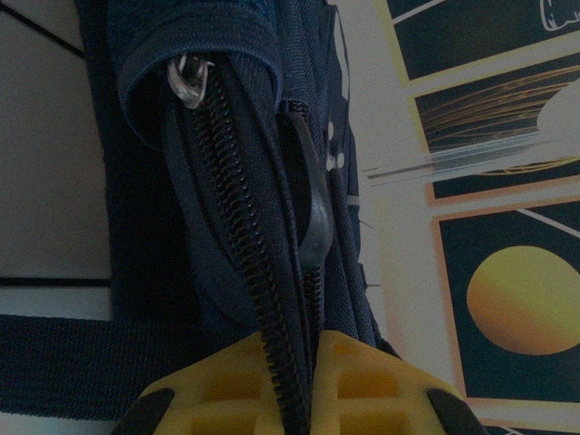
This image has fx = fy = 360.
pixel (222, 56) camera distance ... 7.7 cm
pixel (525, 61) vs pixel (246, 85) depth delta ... 33.6 cm
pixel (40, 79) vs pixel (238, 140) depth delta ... 6.2 cm
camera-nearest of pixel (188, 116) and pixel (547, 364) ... pixel (188, 116)
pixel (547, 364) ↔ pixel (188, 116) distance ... 69.5 cm
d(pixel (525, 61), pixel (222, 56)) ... 46.7 cm
